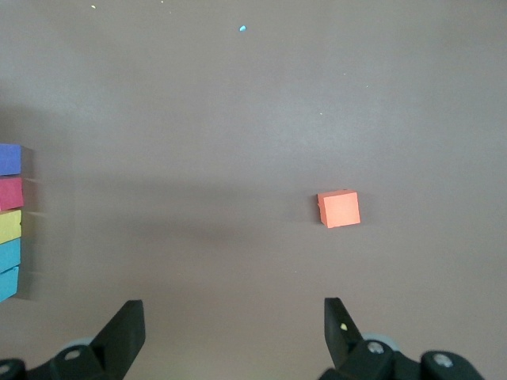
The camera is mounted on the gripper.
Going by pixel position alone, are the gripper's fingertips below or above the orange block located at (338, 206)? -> Below
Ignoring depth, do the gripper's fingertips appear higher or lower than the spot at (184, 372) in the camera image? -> Higher
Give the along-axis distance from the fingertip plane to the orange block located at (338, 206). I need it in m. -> 0.398 m
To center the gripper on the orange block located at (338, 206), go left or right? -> Right
